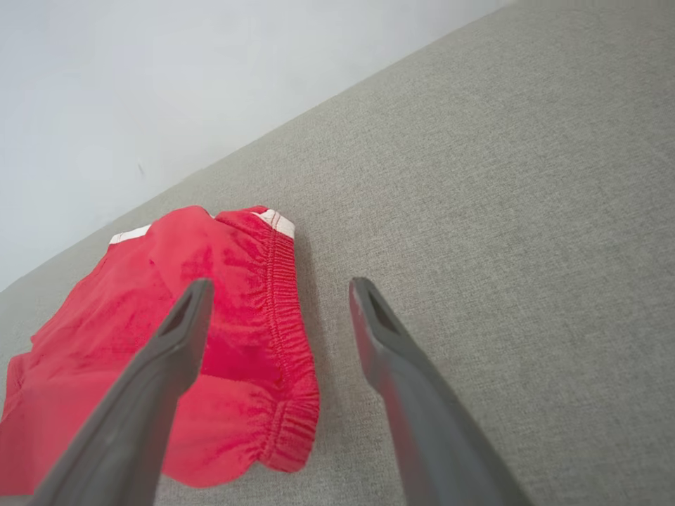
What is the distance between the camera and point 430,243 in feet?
0.624

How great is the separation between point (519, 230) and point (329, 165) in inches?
6.00

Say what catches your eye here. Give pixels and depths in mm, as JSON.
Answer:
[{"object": "gathered elastic waistband", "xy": [282, 294], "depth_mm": 192}]

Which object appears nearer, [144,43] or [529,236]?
[529,236]

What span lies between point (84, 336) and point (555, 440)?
0.293 m

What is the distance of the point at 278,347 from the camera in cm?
17.2

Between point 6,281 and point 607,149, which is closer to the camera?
point 607,149

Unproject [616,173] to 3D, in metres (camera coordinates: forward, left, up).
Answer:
(0.171, -0.125, 0.035)

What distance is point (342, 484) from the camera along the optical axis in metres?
0.137

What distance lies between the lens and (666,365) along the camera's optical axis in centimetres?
11.7

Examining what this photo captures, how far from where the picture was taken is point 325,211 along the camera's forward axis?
24.5cm

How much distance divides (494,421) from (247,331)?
115 mm

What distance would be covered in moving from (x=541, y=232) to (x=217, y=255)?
16.3 centimetres

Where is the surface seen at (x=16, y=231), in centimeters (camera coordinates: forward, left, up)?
(60.3, 63.3, 4.6)

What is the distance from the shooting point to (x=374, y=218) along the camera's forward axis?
0.220m

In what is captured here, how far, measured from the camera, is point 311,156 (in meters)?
0.304

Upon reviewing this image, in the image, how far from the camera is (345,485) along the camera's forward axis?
0.137m

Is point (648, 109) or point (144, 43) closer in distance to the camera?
point (648, 109)
